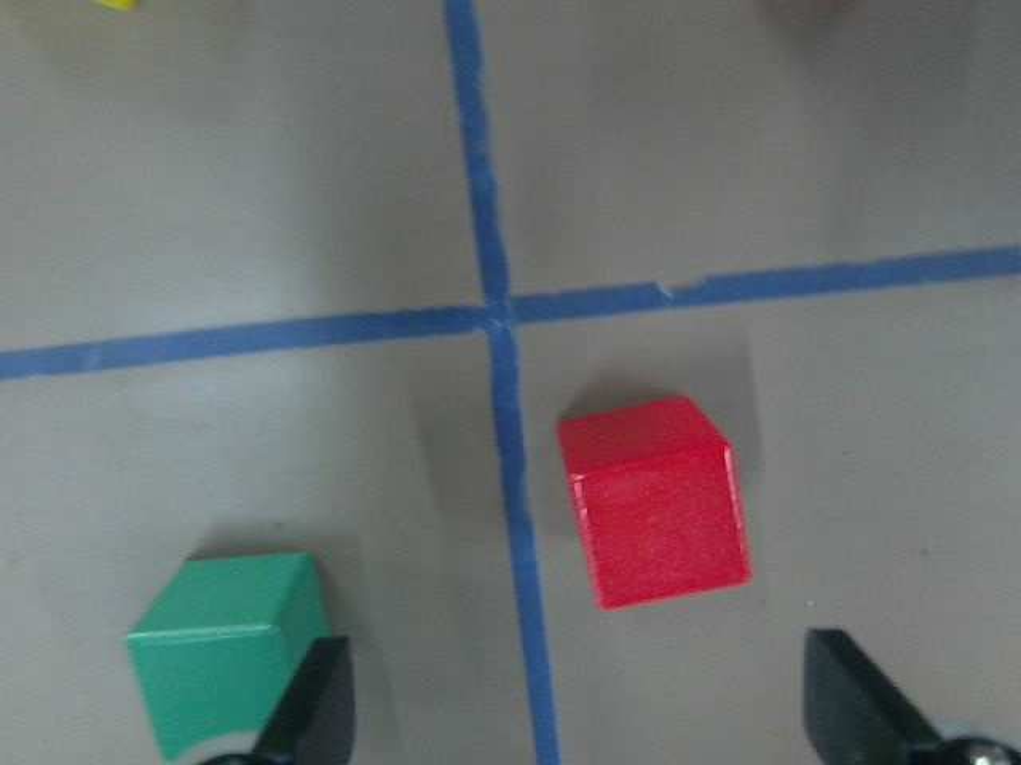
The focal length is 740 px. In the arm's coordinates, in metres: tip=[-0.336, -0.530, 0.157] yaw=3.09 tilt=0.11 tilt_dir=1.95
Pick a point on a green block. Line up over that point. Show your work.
Green block: at (217, 646)
Spot straight below the gripper: (535, 475)
Error right in the picture ≈ -0.104 m
Error up in the picture ≈ -0.036 m
Picture right, in the arm's axes = (cos(yaw), sin(yaw)) = (cos(3.09), sin(3.09)) = (-0.999, 0.052)
Picture up, in the arm's axes = (-sin(yaw), cos(yaw)) = (-0.052, -0.999)
Move = error right × picture right + error up × picture up = -0.104 × (-0.999, 0.052) + (-0.036) × (-0.052, -0.999) = (0.106, 0.031) m
Goal = tip + move = (-0.336, -0.530) + (0.106, 0.031) = (-0.230, -0.499) m
Length of the move = √(0.106² + 0.031²) = 0.110 m
Lined up before moving (within 0.02 m)? 0.110 ≥ 0.02, so no
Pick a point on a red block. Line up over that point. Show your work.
Red block: at (650, 466)
Spot straight below the gripper: (535, 475)
Error right in the picture ≈ 0.030 m
Error up in the picture ≈ 0.020 m
Picture right, in the arm's axes = (cos(yaw), sin(yaw)) = (cos(3.09), sin(3.09)) = (-0.999, 0.052)
Picture up, in the arm's axes = (-sin(yaw), cos(yaw)) = (-0.052, -0.999)
Move = error right × picture right + error up × picture up = 0.030 × (-0.999, 0.052) + 0.020 × (-0.052, -0.999) = (-0.031, -0.018) m
Goal = tip + move = (-0.336, -0.530) + (-0.031, -0.018) = (-0.367, -0.548) m
Length of the move = √((-0.031)² + (-0.018)²) = 0.036 m
Lined up before moving (within 0.02 m)? 0.036 ≥ 0.02, so no
